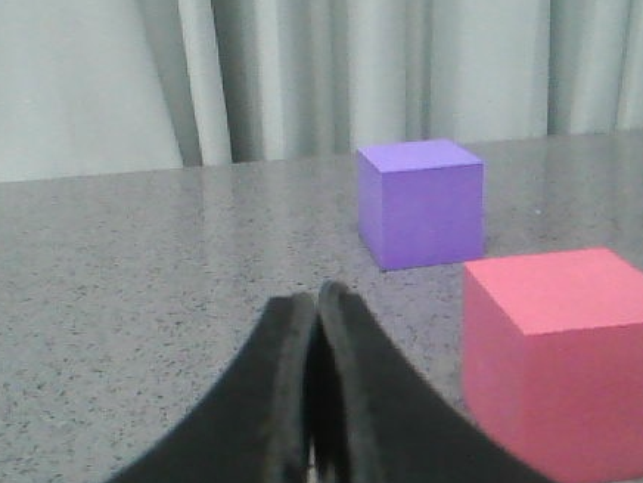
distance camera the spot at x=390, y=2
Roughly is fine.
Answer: 629 millimetres.
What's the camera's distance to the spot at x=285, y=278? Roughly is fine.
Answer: 419 millimetres.
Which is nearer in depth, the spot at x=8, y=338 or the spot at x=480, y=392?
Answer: The spot at x=480, y=392.
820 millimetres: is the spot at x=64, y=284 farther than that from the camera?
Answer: No.
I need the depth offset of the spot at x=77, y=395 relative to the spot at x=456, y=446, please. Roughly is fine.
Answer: 241 millimetres.
